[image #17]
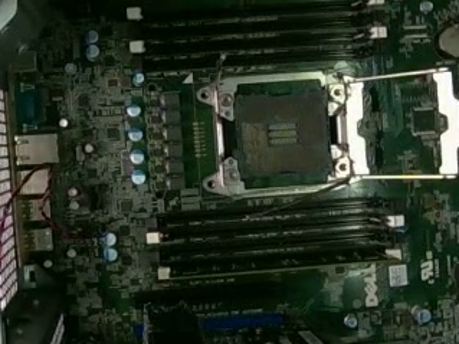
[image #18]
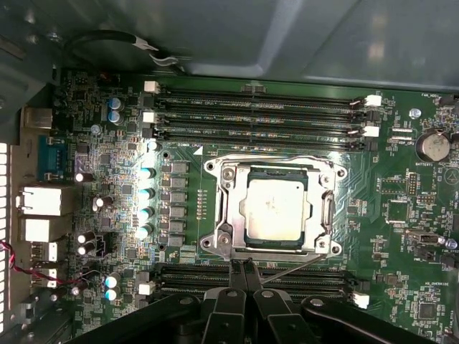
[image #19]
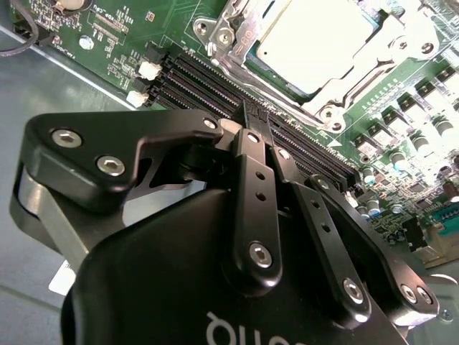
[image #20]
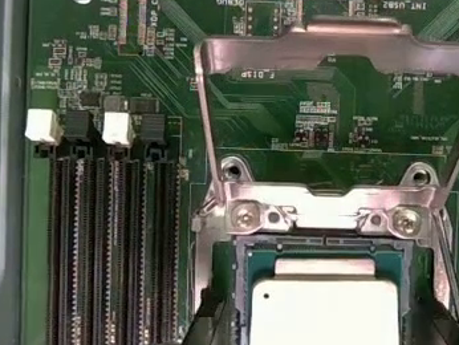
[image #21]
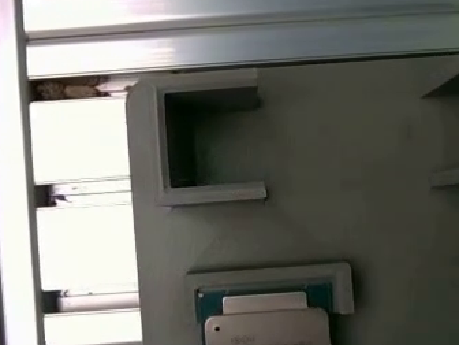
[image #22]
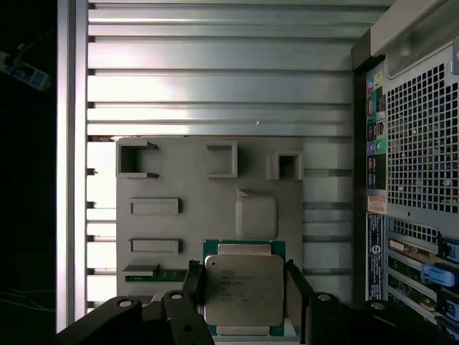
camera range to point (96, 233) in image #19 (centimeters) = 6.9
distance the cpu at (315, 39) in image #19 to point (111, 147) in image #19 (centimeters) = 10.9
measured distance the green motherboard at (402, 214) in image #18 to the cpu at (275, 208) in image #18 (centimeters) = 9.8
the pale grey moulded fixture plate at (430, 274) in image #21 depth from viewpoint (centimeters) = 19.2
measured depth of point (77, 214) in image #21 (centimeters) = 20.4
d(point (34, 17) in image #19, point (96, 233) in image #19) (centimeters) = 15.8
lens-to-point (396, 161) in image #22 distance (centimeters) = 26.7
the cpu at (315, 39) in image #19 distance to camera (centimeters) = 13.5
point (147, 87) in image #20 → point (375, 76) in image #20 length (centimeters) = 6.9
